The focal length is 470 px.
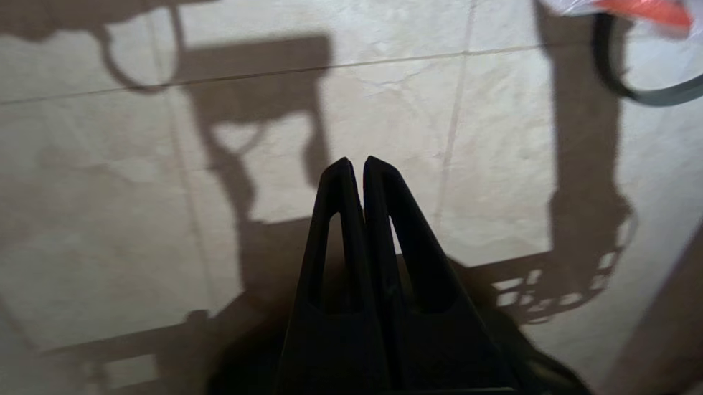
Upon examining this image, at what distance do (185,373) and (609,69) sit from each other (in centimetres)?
69.0

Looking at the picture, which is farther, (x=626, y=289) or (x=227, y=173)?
(x=626, y=289)

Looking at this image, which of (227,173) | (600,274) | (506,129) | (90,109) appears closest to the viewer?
(90,109)

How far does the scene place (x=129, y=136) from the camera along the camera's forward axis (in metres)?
0.445

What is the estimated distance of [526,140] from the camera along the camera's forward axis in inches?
23.07

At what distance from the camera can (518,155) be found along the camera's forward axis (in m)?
0.597

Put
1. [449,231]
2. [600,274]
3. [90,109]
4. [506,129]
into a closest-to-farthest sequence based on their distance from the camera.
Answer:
[90,109] < [506,129] < [449,231] < [600,274]

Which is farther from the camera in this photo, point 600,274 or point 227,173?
point 600,274

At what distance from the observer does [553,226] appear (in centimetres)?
70.0

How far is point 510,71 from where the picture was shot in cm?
51.9

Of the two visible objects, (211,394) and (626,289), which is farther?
(626,289)

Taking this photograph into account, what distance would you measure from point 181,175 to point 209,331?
26.3 cm

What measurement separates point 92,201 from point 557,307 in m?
0.750

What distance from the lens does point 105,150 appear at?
1.463 ft

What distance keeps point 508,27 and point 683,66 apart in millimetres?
255

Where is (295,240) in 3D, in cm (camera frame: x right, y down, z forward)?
(-7.2, 5.4, 58.1)

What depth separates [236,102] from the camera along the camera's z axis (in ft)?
1.489

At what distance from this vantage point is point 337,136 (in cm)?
50.9

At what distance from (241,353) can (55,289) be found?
27.2cm

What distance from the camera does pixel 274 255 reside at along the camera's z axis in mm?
589

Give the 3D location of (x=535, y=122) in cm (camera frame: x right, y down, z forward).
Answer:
(21.7, -8.9, 57.2)

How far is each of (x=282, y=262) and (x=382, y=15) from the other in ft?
1.063

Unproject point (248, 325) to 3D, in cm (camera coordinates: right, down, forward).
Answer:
(-14.8, 18.3, 65.5)
